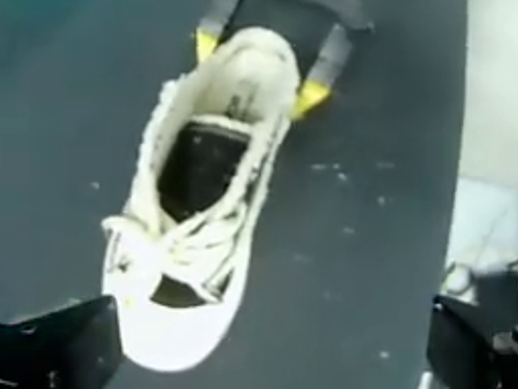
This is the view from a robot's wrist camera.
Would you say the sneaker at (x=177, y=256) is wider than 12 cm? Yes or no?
no
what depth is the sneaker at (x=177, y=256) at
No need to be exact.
Close to 0.24 m.
